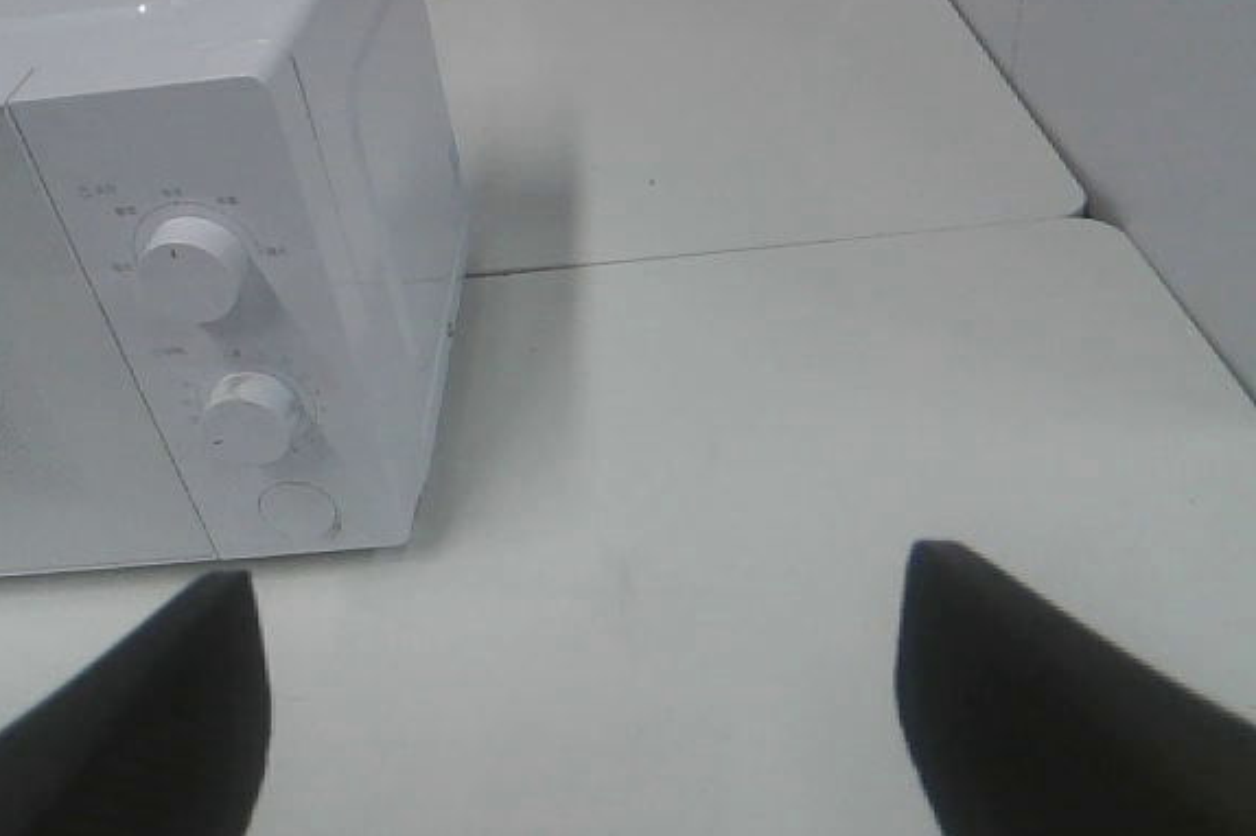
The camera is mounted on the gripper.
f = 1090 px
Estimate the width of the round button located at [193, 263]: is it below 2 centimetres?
no
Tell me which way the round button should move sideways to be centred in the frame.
right
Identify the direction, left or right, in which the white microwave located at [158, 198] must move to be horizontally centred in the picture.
right
